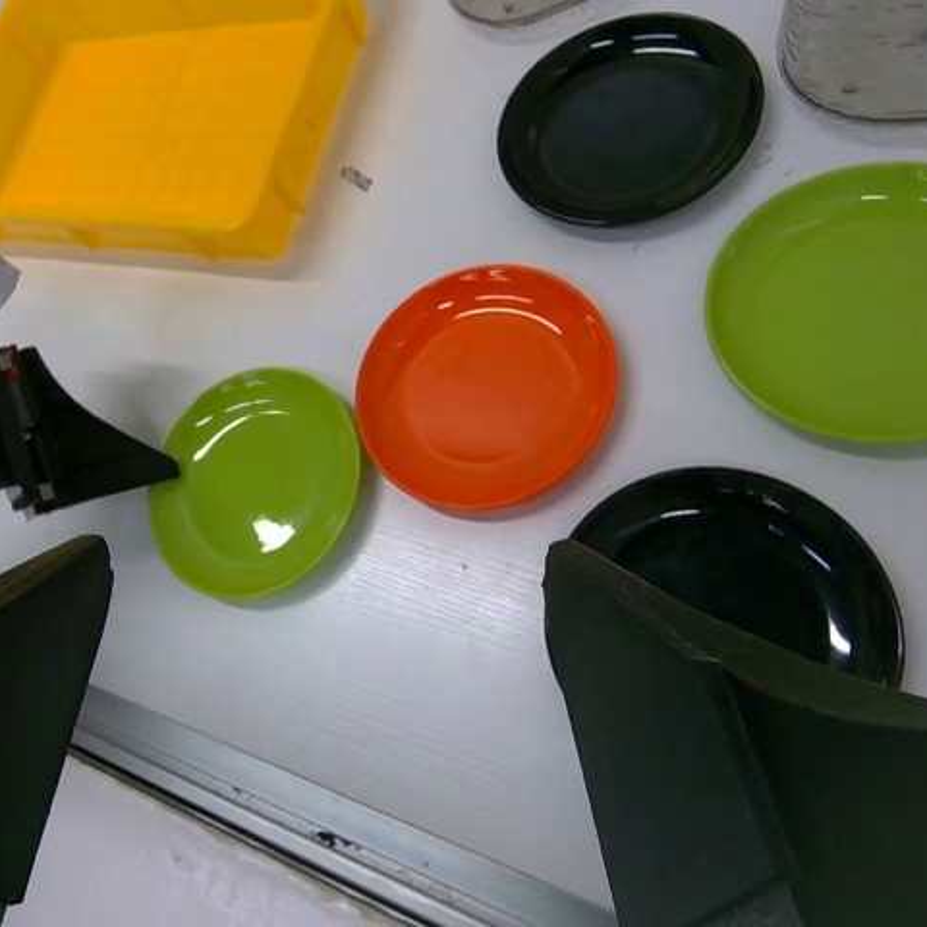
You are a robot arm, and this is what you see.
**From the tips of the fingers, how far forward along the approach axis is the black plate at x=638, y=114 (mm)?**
374 mm

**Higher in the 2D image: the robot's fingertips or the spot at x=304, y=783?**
The robot's fingertips

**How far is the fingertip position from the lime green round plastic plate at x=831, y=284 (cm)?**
36.2 cm

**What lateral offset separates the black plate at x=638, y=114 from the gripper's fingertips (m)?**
Right by 0.176 m

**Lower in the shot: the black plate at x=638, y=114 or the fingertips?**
The fingertips

